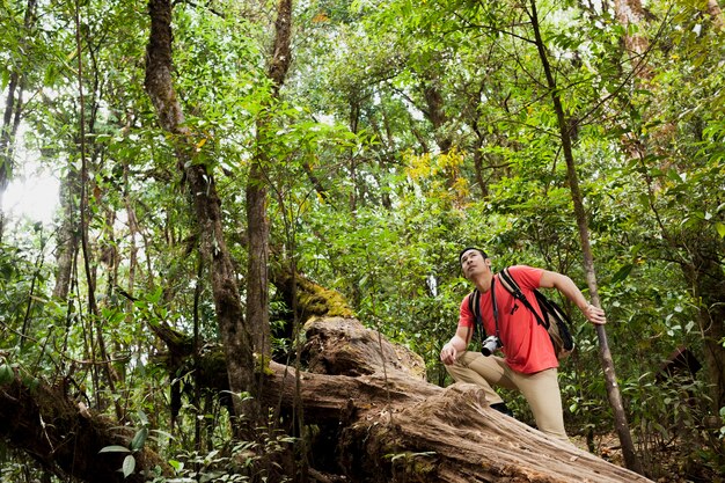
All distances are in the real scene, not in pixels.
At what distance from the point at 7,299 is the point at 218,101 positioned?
468 centimetres

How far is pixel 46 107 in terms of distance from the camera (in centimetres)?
759

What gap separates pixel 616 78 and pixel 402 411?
3319mm

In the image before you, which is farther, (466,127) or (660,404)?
(466,127)

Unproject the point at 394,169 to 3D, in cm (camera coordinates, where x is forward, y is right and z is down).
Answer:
(1677, 92, -208)

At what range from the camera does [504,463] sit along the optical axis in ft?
10.9

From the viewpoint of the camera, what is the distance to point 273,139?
4.33m

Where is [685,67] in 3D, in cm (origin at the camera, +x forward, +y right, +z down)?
(766, 426, -230)

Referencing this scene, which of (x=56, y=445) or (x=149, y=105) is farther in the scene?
(x=149, y=105)

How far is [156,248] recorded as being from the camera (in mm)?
8047

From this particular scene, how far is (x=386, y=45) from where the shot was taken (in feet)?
43.8

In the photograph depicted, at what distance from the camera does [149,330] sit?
20.4ft

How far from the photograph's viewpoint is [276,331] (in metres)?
8.10

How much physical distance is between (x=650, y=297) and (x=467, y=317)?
2.08 meters

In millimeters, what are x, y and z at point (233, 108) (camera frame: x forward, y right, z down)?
(5816, -1297, -1338)

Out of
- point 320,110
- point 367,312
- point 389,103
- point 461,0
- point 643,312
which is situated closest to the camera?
point 461,0

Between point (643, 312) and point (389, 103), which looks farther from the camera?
point (389, 103)

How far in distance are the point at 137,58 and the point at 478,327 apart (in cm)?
502

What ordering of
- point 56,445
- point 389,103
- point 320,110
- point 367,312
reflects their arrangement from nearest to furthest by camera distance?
point 56,445, point 367,312, point 320,110, point 389,103

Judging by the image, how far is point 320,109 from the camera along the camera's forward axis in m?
15.1

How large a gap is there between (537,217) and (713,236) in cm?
190

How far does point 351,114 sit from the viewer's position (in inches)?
593

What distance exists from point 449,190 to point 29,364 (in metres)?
9.61
